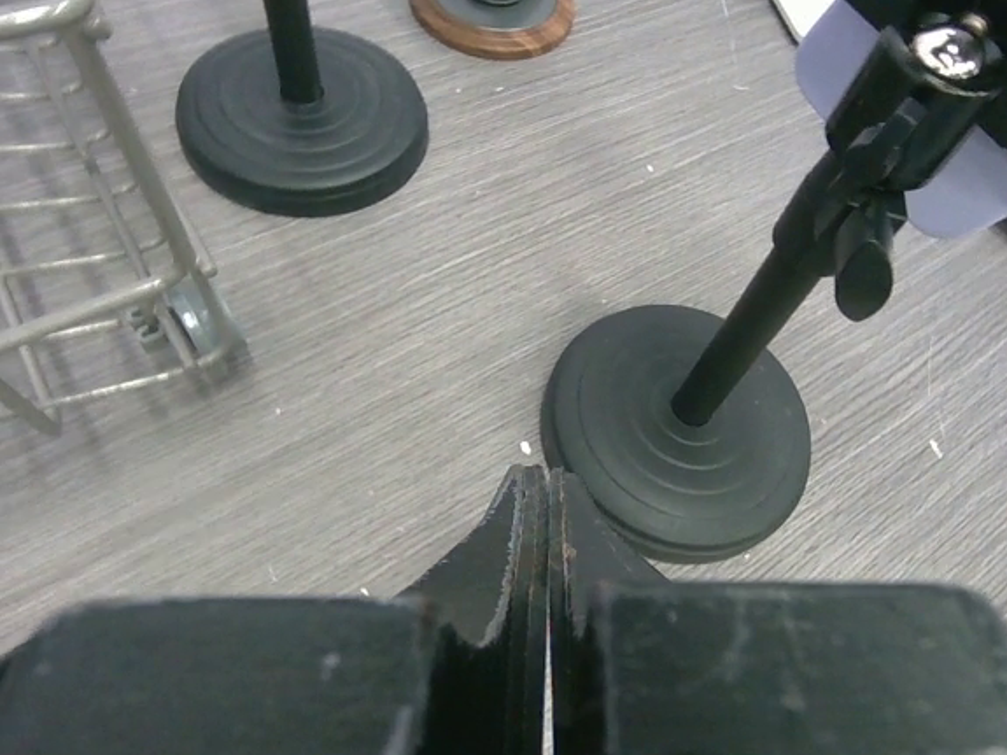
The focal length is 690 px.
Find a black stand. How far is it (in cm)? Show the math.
Location: (302, 121)
Edge pixels: (212, 49), (391, 194)
Apparent size = sqrt((391 - 212)^2 + (194 - 49)^2) = 230 px
Physical size: about 10.8 cm
Distance from the camera = focal length * physical size / apparent size = 690 * 10.8 / 230 = 32.4 cm
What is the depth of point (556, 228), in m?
0.325
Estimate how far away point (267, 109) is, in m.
0.303
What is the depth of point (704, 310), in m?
0.318
